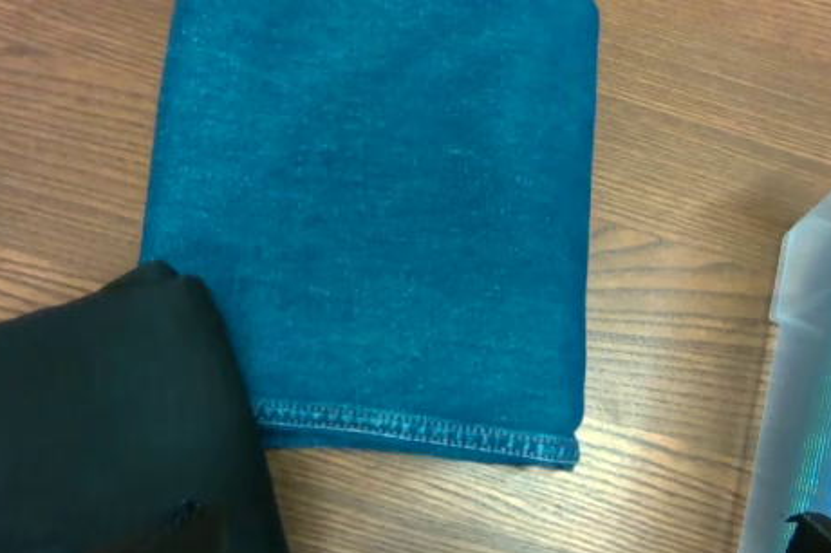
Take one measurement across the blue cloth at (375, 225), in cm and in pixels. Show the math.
Real span: about 21.9 cm
Edge pixels: (146, 216), (587, 234)
Span in the image = sqrt((587 - 146)^2 + (234 - 216)^2) = 441 px
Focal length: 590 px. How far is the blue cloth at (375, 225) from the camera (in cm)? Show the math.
Depth = focal length * real span / span in the image = 590 * 21.9 / 441 = 29.3 cm
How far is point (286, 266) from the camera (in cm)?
27.9
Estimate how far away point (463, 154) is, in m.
0.295
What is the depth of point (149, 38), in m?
0.353
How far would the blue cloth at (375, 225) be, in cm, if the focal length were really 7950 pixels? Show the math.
Depth = focal length * real span / span in the image = 7950 * 21.9 / 441 = 394.8 cm
